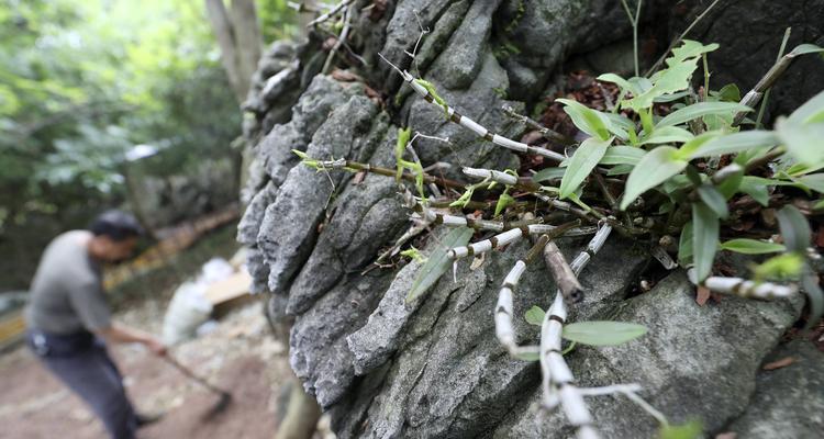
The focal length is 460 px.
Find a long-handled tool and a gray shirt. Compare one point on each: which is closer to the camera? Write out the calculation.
Long-handled tool: at (204, 384), depth ≈ 285.0 cm
Gray shirt: at (67, 289), depth ≈ 217.2 cm
Compare the depths: 217.2 < 285.0
Closer to the camera: gray shirt
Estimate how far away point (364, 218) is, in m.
1.246
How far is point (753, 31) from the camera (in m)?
1.208
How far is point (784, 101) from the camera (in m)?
1.180
